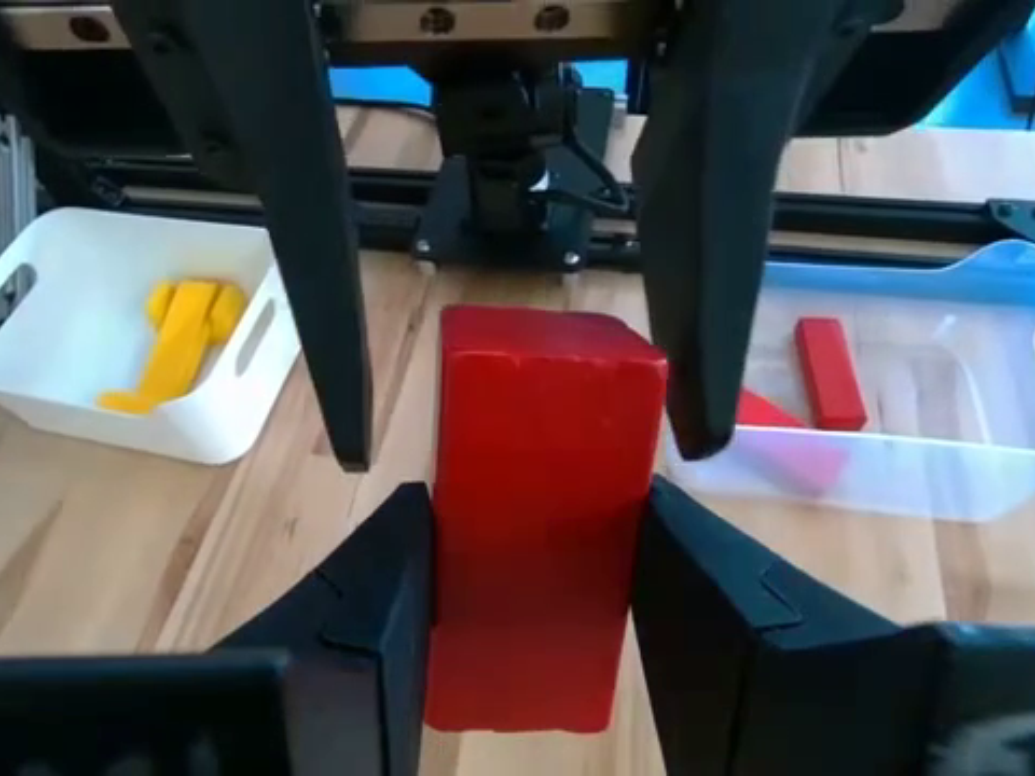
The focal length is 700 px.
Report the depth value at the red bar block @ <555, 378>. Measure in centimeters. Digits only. 9.1
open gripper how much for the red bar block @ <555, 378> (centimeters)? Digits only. 2.7
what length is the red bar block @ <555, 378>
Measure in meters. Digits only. 0.063
